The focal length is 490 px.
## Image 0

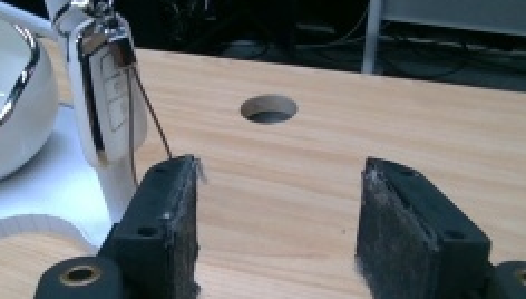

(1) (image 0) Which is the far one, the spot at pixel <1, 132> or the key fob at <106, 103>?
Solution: the spot at pixel <1, 132>
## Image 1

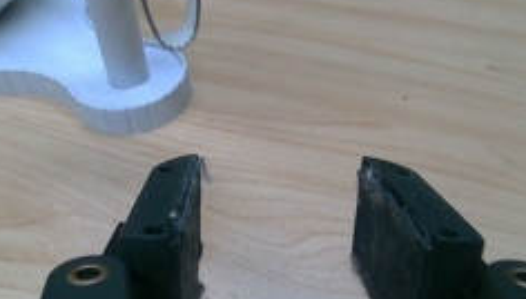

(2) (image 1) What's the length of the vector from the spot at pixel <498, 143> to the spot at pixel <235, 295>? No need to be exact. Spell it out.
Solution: thirteen centimetres
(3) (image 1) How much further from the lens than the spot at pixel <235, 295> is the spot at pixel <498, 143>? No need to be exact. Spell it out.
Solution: five centimetres
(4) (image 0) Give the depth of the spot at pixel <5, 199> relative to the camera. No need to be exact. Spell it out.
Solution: thirty-two centimetres
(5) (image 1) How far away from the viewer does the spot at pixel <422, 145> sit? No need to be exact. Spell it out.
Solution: twenty-two centimetres
